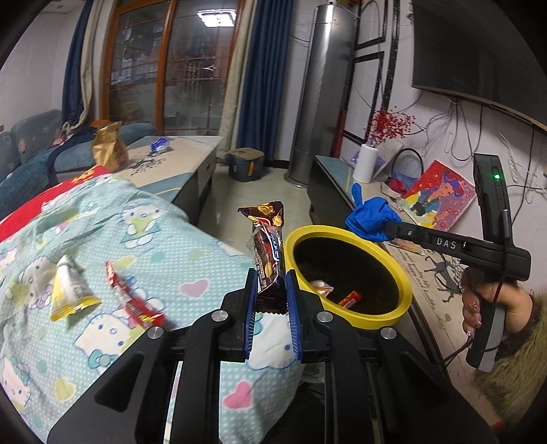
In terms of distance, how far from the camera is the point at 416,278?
18.53 inches

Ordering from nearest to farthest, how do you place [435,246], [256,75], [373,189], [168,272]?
[435,246] → [168,272] → [373,189] → [256,75]

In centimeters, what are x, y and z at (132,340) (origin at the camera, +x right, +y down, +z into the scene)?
(-14.2, 11.8, 15.3)

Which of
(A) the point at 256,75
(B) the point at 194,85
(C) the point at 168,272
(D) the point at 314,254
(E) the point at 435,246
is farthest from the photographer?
(B) the point at 194,85

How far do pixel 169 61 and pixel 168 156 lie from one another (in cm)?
168.5

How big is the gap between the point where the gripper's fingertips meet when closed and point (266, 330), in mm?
98

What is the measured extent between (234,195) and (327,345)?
1621 mm

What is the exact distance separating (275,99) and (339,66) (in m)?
0.697

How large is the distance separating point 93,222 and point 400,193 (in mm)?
1125

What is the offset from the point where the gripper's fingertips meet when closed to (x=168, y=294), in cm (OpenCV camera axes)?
(-11.6, 4.4, 7.6)

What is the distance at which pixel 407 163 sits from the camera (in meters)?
0.917

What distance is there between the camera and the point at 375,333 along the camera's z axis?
6.8cm

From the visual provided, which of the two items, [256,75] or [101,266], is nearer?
[101,266]

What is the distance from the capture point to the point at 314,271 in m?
0.501

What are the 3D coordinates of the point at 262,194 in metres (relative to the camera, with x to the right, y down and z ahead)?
(-0.078, -0.242, 1.694)

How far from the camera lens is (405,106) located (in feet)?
2.911

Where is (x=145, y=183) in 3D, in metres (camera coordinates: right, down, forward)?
(-0.519, -0.169, 0.742)

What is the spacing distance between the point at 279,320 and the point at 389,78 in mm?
1526

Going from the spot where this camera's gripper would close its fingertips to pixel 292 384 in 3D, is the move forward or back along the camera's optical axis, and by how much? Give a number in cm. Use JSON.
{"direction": "forward", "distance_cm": 4.4}

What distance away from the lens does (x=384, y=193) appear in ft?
3.056

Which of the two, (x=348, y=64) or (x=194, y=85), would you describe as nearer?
(x=348, y=64)

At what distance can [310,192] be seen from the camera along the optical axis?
1.391 metres

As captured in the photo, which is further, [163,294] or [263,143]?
[263,143]

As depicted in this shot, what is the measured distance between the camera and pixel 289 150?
2.136m

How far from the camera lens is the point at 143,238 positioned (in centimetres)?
27.6

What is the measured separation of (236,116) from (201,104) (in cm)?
58.0

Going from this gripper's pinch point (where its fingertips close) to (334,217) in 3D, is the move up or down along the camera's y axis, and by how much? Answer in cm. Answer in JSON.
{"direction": "up", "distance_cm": 6.8}
